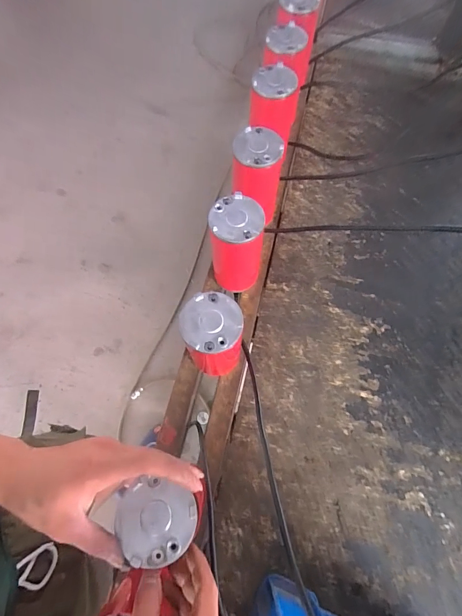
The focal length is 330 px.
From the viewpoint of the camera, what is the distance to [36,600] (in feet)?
1.290

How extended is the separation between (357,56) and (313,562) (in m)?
1.098

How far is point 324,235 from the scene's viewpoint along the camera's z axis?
0.636 meters

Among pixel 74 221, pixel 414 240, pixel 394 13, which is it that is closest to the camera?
pixel 414 240

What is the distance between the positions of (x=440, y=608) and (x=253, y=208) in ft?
1.892

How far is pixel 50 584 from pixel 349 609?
14.97 inches

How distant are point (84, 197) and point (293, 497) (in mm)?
1798

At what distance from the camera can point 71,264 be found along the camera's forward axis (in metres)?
1.542

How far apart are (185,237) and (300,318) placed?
1192 millimetres

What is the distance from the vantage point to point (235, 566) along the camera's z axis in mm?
445

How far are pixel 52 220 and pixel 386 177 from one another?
1.579m

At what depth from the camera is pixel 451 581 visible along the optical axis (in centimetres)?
43.6

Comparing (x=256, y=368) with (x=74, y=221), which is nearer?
(x=256, y=368)

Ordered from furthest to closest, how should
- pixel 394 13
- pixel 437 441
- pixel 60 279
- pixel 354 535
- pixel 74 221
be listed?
pixel 74 221
pixel 60 279
pixel 394 13
pixel 437 441
pixel 354 535

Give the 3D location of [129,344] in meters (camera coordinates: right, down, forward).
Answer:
(-0.435, 0.157, 1.416)

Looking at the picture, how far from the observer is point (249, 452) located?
1.620 feet

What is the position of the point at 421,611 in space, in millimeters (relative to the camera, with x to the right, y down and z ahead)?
(245, 391, 426)

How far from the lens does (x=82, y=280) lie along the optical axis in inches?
59.50

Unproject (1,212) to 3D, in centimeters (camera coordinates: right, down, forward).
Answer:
(-123.7, -51.5, 178.2)

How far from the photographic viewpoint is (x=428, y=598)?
430mm

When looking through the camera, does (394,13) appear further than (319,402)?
Yes

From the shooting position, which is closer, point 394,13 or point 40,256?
point 394,13

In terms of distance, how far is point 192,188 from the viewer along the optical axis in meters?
1.794
